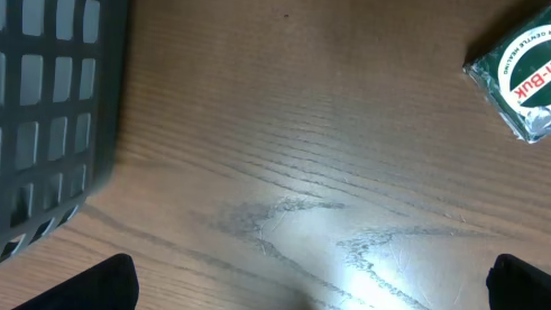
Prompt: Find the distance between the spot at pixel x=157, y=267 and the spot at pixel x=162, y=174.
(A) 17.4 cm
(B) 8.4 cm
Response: B

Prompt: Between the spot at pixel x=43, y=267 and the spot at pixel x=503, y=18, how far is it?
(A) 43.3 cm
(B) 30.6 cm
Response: A

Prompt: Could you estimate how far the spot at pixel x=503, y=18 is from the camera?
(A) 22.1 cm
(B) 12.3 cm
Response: A

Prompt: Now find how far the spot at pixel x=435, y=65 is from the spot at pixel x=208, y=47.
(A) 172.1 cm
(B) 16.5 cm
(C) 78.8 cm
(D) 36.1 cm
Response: B

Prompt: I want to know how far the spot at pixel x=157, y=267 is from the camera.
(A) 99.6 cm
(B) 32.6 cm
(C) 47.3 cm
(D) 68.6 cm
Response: B

